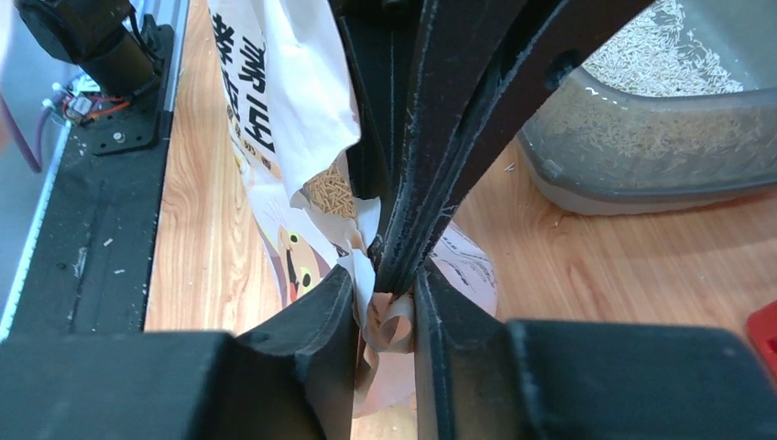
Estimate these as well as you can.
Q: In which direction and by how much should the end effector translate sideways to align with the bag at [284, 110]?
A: left: 2cm
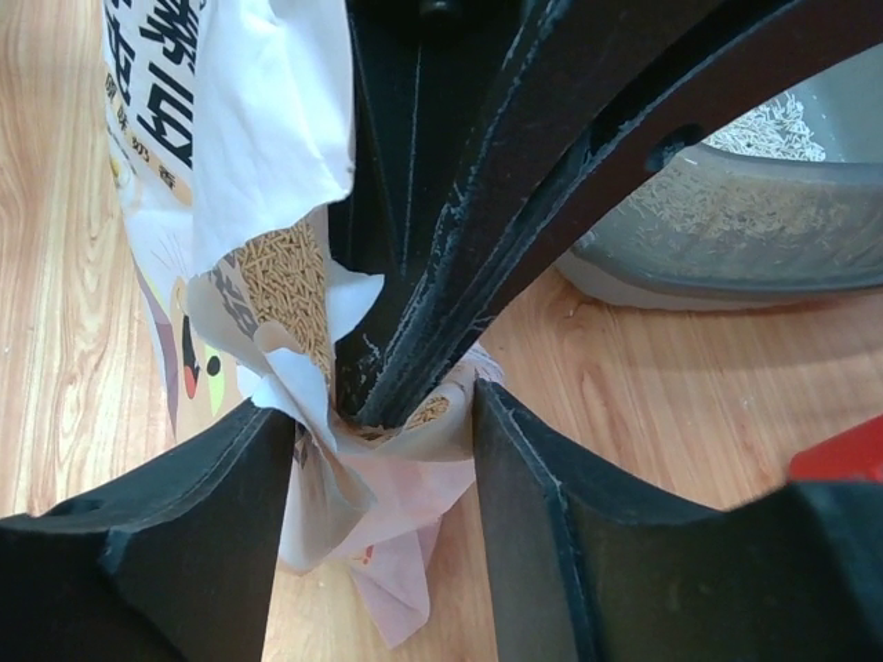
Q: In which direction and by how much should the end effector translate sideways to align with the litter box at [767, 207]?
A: right: 17cm
